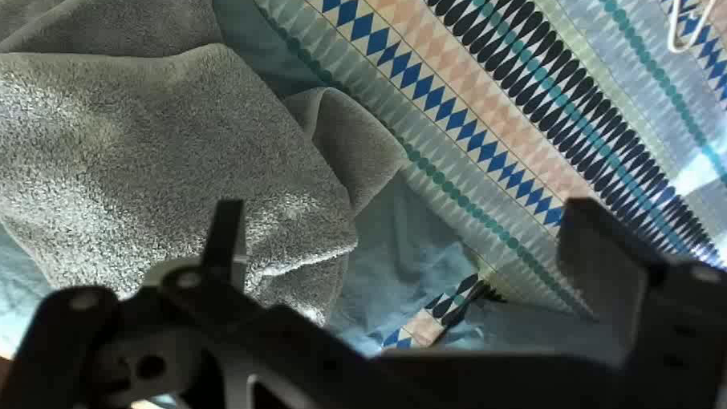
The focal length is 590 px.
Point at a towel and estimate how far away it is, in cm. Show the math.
Location: (115, 125)
Edge pixels: (38, 265), (249, 68)
Size in the image = √((249 - 38)² + (265 - 68)²) = 289 px
Real size ≈ 24.4 cm
Distance from the camera = focal length · real size / size in the image = 590 · 24.4 / 289 = 49.8 cm
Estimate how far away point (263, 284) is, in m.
0.52
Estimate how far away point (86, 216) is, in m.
0.45
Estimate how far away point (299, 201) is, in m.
0.51
